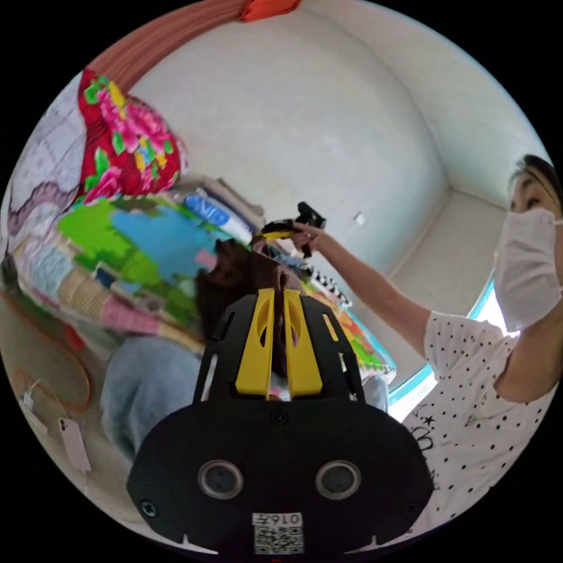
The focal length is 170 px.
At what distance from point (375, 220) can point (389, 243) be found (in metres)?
0.521

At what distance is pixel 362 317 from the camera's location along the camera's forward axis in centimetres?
248.2

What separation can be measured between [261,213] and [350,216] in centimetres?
100.2

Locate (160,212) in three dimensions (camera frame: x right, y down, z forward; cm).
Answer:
(-48.0, -29.4, 50.6)

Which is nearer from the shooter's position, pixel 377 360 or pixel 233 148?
pixel 377 360

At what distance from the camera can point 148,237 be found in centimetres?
33.6

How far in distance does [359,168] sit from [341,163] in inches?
9.68

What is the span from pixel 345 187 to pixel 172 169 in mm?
1500

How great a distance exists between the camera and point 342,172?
4.356 ft

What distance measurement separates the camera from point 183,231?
52.5 cm

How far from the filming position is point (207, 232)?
71.0 centimetres

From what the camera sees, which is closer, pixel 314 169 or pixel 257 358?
pixel 257 358

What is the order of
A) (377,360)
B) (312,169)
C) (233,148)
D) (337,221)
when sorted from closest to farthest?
(377,360) → (233,148) → (312,169) → (337,221)

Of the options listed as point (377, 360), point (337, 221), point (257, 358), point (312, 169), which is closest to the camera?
point (257, 358)

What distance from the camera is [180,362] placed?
0.198 m

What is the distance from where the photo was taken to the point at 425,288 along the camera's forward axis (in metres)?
1.970

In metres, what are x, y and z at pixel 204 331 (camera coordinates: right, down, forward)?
(-0.145, 0.082, 0.281)

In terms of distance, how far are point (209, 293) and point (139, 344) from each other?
0.662 feet

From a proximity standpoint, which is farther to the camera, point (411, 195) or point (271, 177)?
point (411, 195)

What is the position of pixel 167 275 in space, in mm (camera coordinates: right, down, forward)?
(-249, -25, 305)

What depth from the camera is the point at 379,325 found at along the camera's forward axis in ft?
7.358

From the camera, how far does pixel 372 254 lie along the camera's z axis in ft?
6.628

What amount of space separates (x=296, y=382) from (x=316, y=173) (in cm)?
164.4
